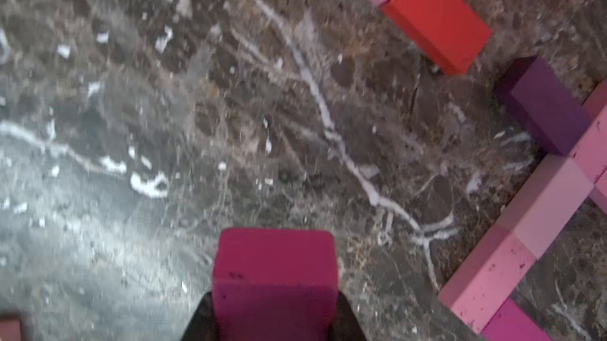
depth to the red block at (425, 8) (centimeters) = 18.3
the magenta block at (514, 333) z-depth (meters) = 0.214
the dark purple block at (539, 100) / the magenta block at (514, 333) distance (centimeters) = 14.6
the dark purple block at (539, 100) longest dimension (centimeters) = 6.3
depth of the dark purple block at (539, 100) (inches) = 7.9
